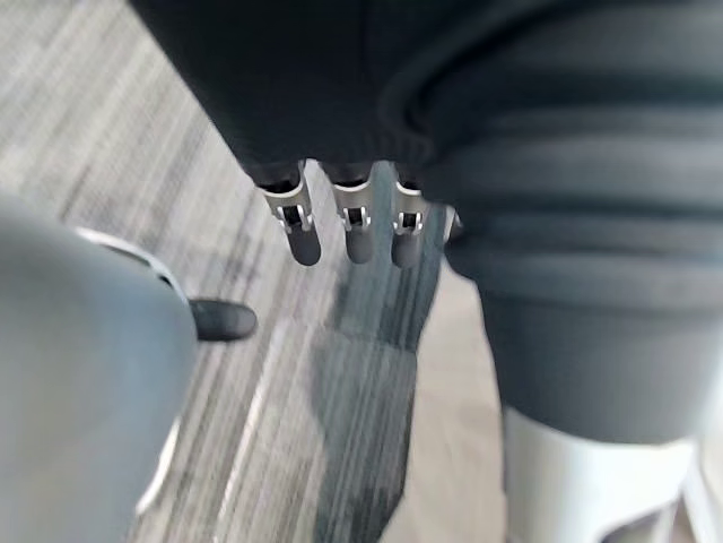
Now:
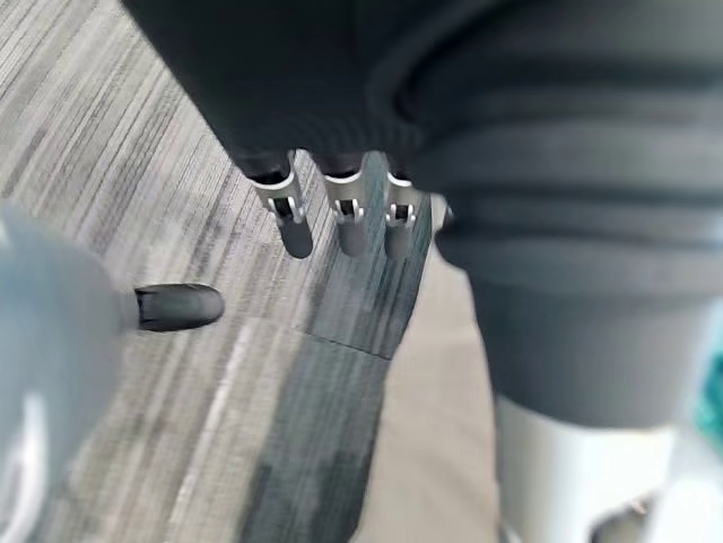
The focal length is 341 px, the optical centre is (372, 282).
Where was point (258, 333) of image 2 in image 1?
[290, 332]
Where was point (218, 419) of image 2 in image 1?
[259, 415]
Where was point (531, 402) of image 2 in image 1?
on the gripper
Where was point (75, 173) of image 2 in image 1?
[118, 200]
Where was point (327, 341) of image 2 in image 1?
[354, 336]
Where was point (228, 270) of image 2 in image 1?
[258, 276]
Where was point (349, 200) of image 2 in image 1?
moved
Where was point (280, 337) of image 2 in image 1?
[311, 335]
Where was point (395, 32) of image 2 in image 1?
on the gripper
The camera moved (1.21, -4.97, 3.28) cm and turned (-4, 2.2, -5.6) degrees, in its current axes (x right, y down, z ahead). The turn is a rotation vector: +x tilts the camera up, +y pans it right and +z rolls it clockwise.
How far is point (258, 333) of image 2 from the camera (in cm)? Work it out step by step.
Match in image 1: (290, 332)
Lens distortion: small
Corrected for the turn = (290, 332) rotated by (4, -2.2, 5.6) degrees = (273, 299)
Parallax in y = 299 - 333 = -34 px
Pixels from centre = 299 - 282 = 17 px
Depth = (focal length · move down - pixels from centre · move ahead) / parallax = (341 · (-4.97) - 17 · 3.28) / (-34) = (-1694.77 - 55.76) / (-34) = -1750.53 / (-34) = 51.5 cm
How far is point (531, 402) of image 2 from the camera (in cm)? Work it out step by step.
Match in image 1: it moves with the camera, so can't triangulate
Depth ≈ 6.1 cm
